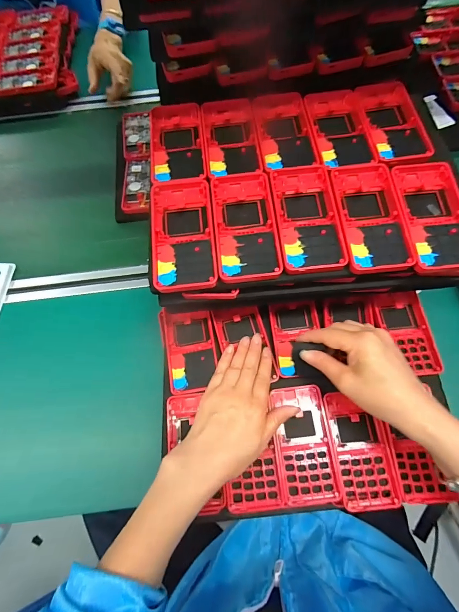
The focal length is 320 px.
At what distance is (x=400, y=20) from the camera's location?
1.289 ft

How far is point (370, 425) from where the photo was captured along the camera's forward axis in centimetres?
37.9

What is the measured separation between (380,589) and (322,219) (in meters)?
0.425

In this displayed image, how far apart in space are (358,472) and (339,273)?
0.228 metres

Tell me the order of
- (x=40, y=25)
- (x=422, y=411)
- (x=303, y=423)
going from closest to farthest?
(x=422, y=411) < (x=303, y=423) < (x=40, y=25)

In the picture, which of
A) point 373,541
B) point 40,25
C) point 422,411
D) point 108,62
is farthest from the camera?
point 40,25

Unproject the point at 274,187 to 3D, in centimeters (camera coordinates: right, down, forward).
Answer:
(4.9, -12.9, 34.0)

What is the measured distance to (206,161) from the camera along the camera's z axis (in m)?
0.361

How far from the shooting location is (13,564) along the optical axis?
109.1 cm

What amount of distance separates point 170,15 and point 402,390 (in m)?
0.468

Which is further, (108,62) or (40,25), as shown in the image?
(40,25)

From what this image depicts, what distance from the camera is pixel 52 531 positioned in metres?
1.145

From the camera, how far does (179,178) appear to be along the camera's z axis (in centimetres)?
35.7

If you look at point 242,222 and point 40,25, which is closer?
point 242,222

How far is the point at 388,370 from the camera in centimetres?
29.6

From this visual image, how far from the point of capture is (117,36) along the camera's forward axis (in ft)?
2.355

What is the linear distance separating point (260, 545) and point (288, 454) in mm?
146

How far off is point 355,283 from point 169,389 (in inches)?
10.03

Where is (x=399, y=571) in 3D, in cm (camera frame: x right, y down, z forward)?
(22.4, 34.9, 41.9)

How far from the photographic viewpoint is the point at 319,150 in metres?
0.359

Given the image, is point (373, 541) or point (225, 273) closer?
point (225, 273)

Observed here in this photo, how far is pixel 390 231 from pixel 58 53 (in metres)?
0.852

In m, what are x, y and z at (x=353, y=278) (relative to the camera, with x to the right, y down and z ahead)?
(0.131, -0.029, 0.332)
